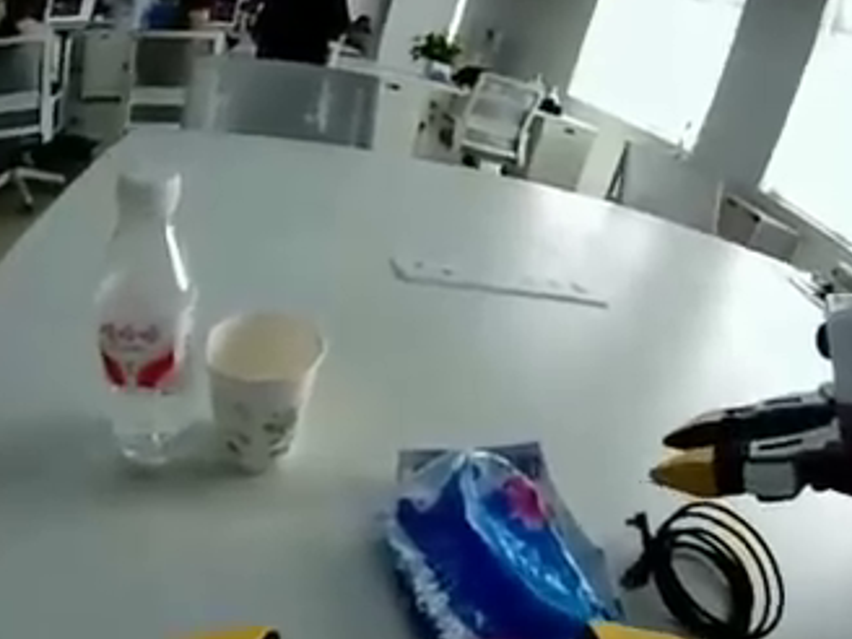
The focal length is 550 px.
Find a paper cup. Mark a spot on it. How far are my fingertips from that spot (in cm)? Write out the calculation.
Where the fingertips would meet: pixel (419, 603), depth ≈ 12.4 cm
Paper cup: pixel (261, 357), depth ≈ 32.7 cm
Ahead = object depth − fingertip depth = 32.7 − 12.4 = 20.3 cm
Right of the fingertips ≈ -10.2 cm
Down from the fingertips ≈ -7.2 cm
Straight-line distance = √(ahead² + right² + down²) = √(20.3² + (-10.2)² + (-7.2)²) = 23.8 cm
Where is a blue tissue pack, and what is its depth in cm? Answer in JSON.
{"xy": [502, 577], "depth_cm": 26.9}
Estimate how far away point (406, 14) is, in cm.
473.2
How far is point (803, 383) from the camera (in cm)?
72.2
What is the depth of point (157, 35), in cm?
193.1
